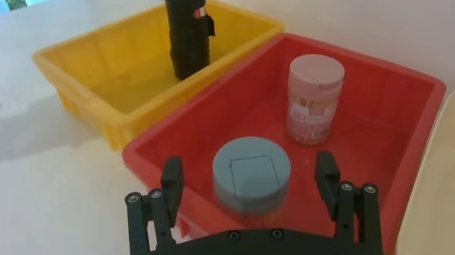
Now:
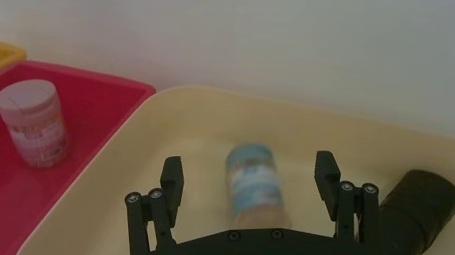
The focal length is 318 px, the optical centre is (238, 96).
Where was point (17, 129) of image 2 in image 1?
[304, 103]
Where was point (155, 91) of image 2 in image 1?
[447, 87]
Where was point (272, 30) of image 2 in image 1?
out of view
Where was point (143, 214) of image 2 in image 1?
on the gripper
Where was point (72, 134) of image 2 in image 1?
hidden
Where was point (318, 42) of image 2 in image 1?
out of view
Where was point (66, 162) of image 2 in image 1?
[326, 144]
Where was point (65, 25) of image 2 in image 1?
[314, 2]
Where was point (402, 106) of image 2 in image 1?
out of view
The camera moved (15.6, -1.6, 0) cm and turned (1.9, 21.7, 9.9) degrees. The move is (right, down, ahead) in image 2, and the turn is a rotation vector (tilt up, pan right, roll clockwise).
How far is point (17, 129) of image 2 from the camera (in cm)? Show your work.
Match in image 1: (304, 103)
Lens distortion: small
Without the rotation = (304, 103) rotated by (-1.9, -21.7, -9.9) degrees = (184, 113)
Parallax in x = 184 - 17 = 167 px
Pixels from centre = 184 - 238 = -54 px
Depth = (focal length * move right - pixels from centre * move ahead) / parallax = (318 * 15.6 - (-54) * 0) / 167 = (4960.8 - 0) / 167 = 4960.8 / 167 = 29.7 cm
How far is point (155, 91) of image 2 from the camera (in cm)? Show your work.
Match in image 1: (447, 87)
Lens distortion: small
Without the rotation = (447, 87) rotated by (-1.9, -21.7, -9.9) degrees = (301, 77)
Parallax in x = 301 - 155 = 146 px
Pixels from centre = 301 - 238 = 63 px
Depth = (focal length * move right - pixels from centre * move ahead) / parallax = (318 * 15.6 - 63 * 0) / 146 = (4960.8 - 0) / 146 = 4960.8 / 146 = 34.0 cm
